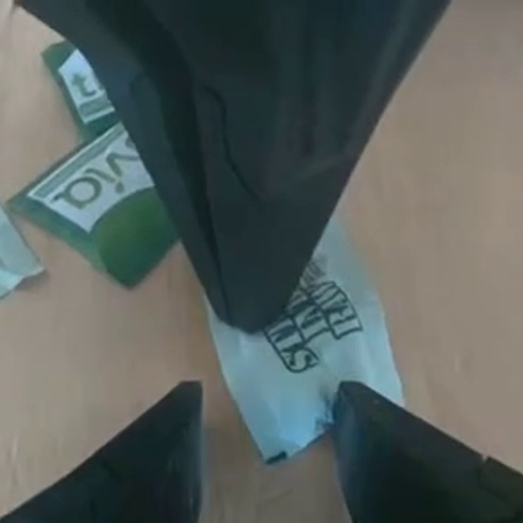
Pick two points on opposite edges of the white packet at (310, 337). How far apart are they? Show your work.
Real size ≈ 3.7 cm
Opposite edges: (224, 378), (381, 305)
Size in pixels = √((381 - 224)² + (378 - 305)²) = 173 px
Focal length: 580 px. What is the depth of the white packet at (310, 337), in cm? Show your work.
Depth = focal length × real size / size in pixels = 580 × 3.7 / 173 = 12.4 cm
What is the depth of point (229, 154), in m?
0.09
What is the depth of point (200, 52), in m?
0.08
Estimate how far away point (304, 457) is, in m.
0.11
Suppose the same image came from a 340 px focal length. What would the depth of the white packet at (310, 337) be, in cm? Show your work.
Depth = focal length × real size / size in pixels = 340 × 3.7 / 173 = 7.3 cm
